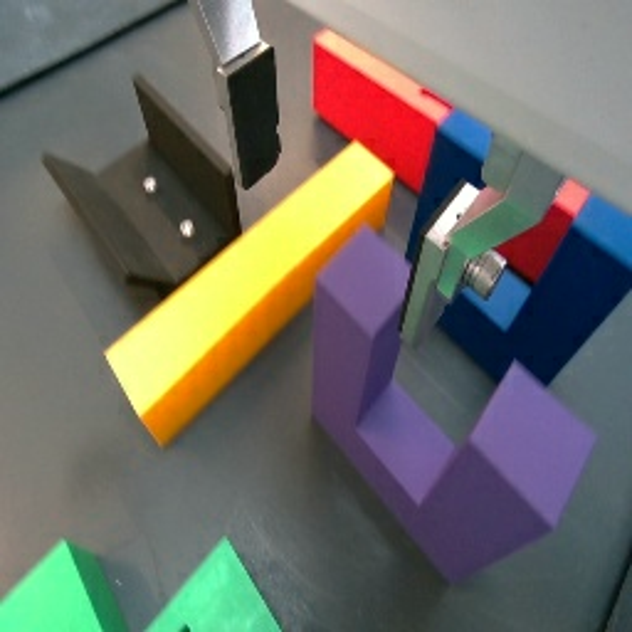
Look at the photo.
the surface at (x=238, y=149) depth estimate:
14.2 centimeters
camera-to-surface at (x=327, y=45) distance:
30.8 centimeters
Euclidean distance the surface at (x=517, y=561) to the surface at (x=80, y=546):
22.0 centimeters
